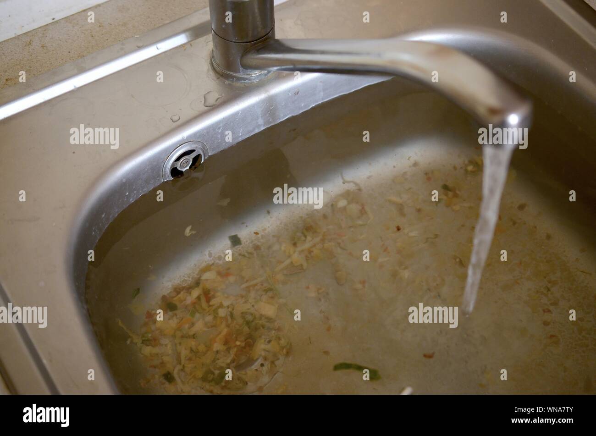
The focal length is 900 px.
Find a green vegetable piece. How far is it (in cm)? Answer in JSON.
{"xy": [357, 368], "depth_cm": 73.2}
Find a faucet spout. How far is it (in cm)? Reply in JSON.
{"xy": [405, 64], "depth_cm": 59.3}
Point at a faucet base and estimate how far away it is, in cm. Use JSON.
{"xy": [234, 57], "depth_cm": 71.8}
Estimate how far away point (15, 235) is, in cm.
66.8
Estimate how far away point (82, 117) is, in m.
0.721
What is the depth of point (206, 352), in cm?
72.7
